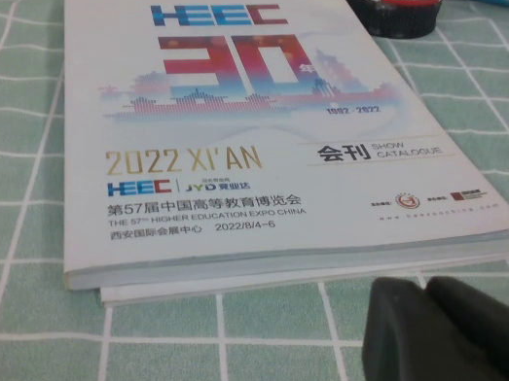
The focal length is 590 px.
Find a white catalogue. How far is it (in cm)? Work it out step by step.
Pixel: (256, 142)
Endpoints: (65, 145), (448, 135)
Size in pixels = sqrt((448 - 65)**2 + (145 - 135)**2) = 383 px
True size ~ 21.9 cm
Depth = focal length * true size / size in pixels = 590 * 21.9 / 383 = 33.7 cm
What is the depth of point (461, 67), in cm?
44.6
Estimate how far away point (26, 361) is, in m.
0.242
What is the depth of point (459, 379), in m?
0.072
